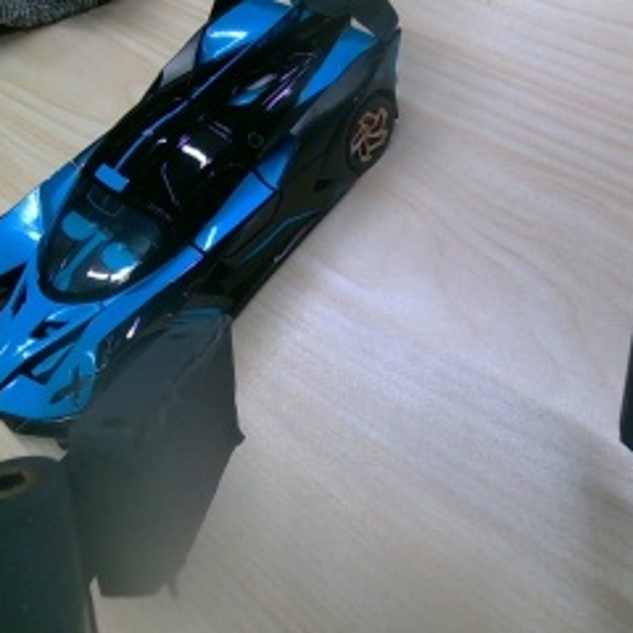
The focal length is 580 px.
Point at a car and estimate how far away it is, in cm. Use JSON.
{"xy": [149, 238], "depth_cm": 14.2}
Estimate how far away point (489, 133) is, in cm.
17.2
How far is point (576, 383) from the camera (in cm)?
13.3
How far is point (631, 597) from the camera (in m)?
0.112
